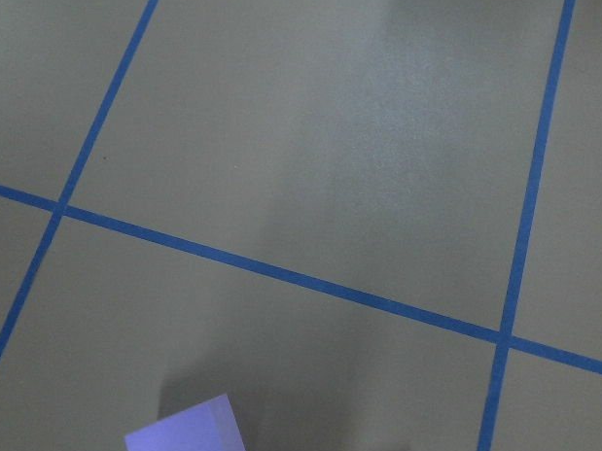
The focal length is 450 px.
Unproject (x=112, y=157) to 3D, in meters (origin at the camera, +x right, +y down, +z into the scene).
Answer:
(-0.177, -0.063, 0.421)

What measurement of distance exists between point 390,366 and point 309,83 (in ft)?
0.877

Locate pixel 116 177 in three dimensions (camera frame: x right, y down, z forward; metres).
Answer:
(-0.171, -0.045, 0.416)

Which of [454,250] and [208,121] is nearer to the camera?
[454,250]

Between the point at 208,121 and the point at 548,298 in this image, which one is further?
the point at 208,121

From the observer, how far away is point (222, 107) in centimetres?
42.7

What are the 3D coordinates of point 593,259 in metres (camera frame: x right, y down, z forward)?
(0.247, 0.028, 0.375)

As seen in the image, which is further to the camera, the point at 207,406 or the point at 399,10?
the point at 399,10

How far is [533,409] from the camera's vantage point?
1.148 ft

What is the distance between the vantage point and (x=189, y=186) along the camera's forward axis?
0.410m

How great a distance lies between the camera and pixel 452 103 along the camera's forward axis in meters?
0.416

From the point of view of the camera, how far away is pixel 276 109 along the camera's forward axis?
42.4 centimetres

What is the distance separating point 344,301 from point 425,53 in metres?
0.249

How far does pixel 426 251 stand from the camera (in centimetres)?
38.4

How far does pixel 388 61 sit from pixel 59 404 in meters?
0.420

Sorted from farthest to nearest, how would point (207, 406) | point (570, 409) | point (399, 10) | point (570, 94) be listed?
point (399, 10)
point (570, 94)
point (570, 409)
point (207, 406)

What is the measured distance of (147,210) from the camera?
407mm

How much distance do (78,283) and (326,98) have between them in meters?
0.279

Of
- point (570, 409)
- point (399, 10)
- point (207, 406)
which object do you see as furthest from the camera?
point (399, 10)

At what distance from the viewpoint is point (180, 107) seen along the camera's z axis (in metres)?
0.430

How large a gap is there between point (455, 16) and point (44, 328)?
0.477 meters

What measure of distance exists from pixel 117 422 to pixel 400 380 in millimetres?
231

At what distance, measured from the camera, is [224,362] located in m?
0.371
